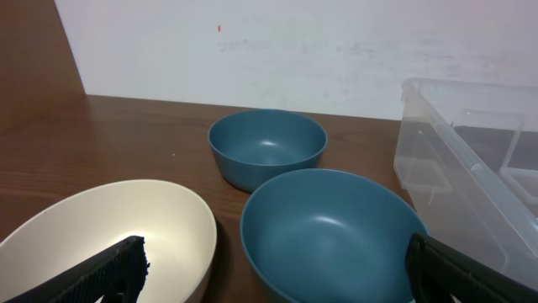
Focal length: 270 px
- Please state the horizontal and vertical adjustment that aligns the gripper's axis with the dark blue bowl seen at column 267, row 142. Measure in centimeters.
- left by 1 centimeter, then down by 12 centimeters
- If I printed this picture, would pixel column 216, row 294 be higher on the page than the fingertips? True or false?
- false
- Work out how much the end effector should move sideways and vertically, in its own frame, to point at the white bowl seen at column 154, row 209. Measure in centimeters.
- left by 12 centimeters and down by 11 centimeters
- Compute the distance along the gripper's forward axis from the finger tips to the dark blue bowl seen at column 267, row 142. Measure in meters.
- 0.36 meters
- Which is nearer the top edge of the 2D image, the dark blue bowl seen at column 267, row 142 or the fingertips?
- the dark blue bowl seen at column 267, row 142
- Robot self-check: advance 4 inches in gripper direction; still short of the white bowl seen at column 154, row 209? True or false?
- true
